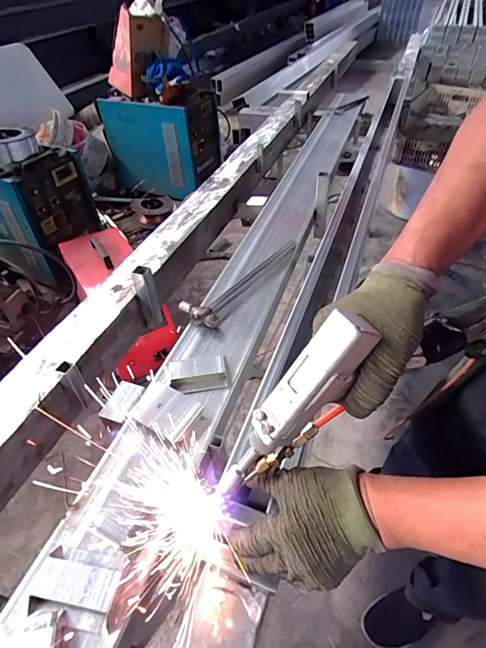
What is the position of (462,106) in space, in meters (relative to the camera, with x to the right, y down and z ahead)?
(1.213, -1.205, 2.155)

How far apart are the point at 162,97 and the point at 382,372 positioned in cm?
226.1

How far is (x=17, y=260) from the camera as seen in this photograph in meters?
1.630

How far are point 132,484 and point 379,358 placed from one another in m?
0.412

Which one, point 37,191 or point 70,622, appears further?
point 37,191

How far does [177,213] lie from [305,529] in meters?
0.881

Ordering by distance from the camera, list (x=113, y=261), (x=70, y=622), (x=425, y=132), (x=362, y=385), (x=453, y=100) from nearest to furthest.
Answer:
(x=362, y=385) < (x=70, y=622) < (x=113, y=261) < (x=425, y=132) < (x=453, y=100)

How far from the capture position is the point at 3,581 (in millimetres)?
1083

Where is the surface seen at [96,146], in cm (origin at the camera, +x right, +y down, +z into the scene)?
(-91.4, -110.9, 242.8)

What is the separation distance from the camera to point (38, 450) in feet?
2.103

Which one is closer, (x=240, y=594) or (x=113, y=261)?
(x=240, y=594)

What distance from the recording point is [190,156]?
2226 mm

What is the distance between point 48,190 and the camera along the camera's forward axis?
64.17 inches

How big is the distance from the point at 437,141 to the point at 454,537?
1.953 meters

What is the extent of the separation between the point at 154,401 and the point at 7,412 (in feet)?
0.745

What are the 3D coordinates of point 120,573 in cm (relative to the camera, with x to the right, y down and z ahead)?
(-14.6, 29.7, 46.3)

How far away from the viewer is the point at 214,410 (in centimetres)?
64.9

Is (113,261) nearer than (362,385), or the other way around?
(362,385)

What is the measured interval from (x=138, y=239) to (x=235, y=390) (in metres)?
1.881

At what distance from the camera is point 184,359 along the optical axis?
2.382ft

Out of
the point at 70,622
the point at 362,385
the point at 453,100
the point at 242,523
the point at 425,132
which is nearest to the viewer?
the point at 362,385

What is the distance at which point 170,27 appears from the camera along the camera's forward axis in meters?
2.055

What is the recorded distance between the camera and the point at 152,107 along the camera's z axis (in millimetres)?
2099
